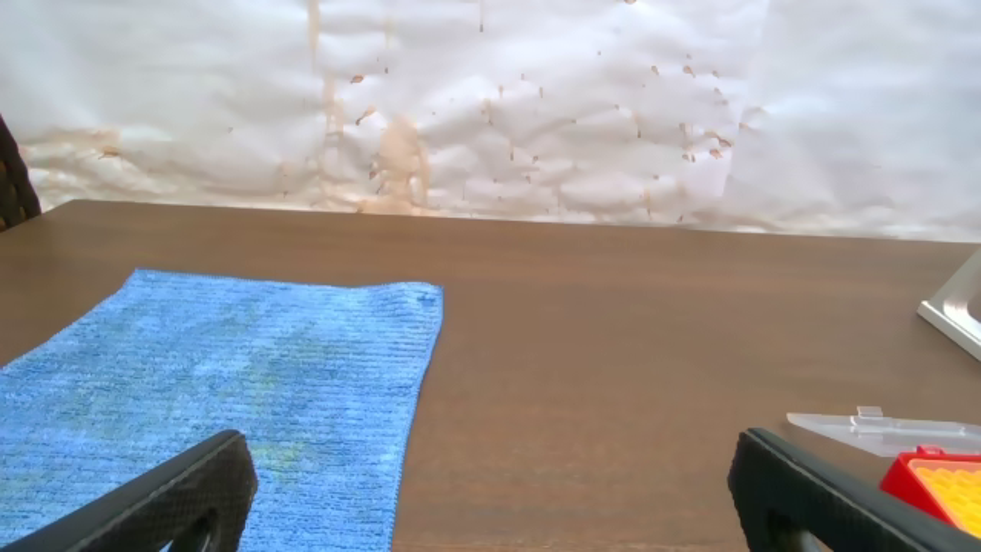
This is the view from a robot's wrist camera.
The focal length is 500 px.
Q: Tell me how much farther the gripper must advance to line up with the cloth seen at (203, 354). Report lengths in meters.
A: 0.227 meters ahead.
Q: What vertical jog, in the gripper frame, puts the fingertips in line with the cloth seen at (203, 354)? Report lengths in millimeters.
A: It's 148 millimeters down.
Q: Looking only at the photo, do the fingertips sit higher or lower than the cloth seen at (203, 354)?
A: The fingertips are lower in the photo.
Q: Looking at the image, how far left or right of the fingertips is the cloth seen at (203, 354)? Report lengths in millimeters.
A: It's 228 millimeters to the left.
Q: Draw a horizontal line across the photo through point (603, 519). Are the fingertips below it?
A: No.
